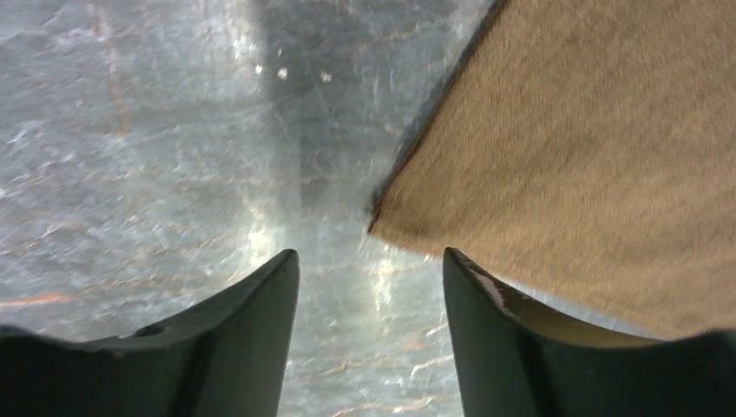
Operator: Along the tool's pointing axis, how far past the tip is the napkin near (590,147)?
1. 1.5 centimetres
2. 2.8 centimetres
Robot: 2. 2.8 centimetres
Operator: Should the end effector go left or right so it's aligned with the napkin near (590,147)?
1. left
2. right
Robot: 2. right
